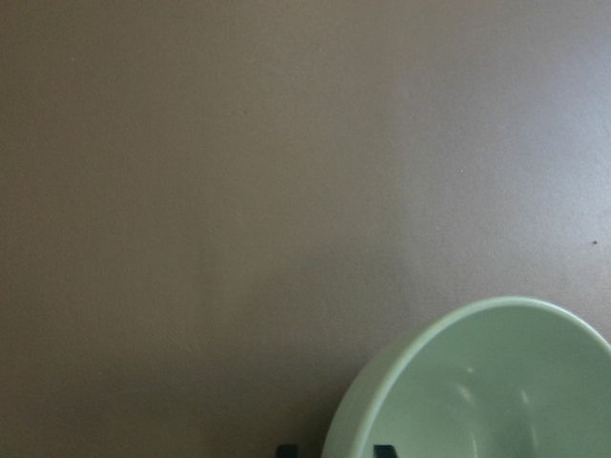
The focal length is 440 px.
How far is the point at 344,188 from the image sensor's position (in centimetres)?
20.1

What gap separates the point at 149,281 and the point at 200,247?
0.073 ft

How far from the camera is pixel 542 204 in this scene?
0.807ft

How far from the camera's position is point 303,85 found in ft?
0.670

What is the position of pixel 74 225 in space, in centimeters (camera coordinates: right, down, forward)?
(-8.1, -0.2, 15.7)

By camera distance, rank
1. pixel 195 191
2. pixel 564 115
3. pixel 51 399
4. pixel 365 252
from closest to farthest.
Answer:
pixel 51 399 < pixel 195 191 < pixel 365 252 < pixel 564 115

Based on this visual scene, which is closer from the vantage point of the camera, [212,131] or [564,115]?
[212,131]

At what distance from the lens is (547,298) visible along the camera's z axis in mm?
233

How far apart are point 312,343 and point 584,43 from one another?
275 millimetres

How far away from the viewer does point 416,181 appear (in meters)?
0.217

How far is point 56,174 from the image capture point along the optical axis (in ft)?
0.519

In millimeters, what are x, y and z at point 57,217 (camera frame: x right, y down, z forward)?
(-87, -5, 155)

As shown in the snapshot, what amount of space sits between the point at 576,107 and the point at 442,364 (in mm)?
197

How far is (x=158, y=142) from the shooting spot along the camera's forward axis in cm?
17.4

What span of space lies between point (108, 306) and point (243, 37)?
0.418 ft

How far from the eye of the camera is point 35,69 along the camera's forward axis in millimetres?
163

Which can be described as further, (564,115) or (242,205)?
(564,115)

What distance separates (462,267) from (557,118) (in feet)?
0.406

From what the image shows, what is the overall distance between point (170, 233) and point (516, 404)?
0.157m

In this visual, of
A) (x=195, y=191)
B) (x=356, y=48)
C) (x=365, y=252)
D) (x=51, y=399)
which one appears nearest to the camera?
(x=51, y=399)

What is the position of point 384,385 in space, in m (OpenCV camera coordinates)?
(0.024, 0.048, 0.138)

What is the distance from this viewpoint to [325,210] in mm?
195

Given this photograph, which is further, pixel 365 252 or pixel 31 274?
pixel 365 252
